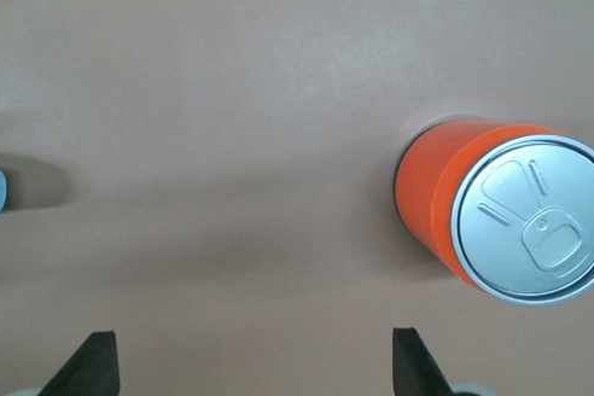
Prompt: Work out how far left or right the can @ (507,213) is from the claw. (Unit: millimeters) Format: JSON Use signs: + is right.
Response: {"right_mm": 222}

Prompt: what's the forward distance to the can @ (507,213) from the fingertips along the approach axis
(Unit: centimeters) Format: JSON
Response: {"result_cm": 27.3}

